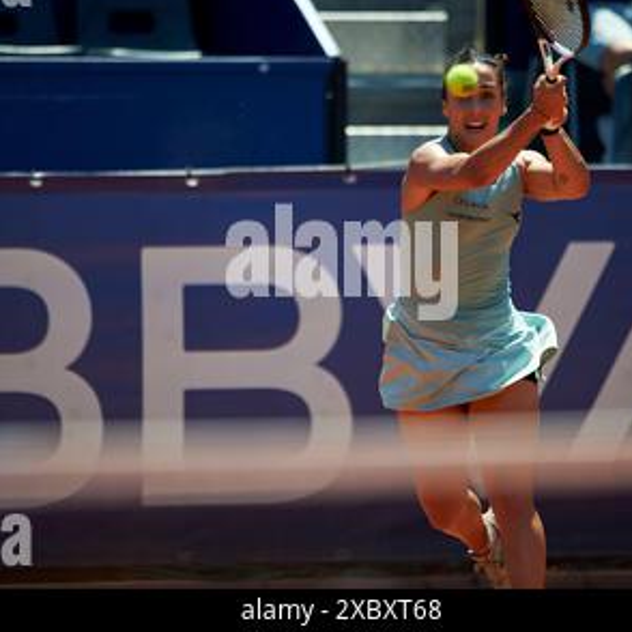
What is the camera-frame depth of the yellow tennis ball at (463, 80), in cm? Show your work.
Opposite edges: (444, 80), (479, 80)
Actual span parallel to the image plane ≈ 9.2 cm
Span in pixels = 479 - 444 = 35 px
Focal length ≈ 4220 px
Depth = focal length * actual span / span in pixels = 4220 * 9.2 / 35 = 1109.3 cm
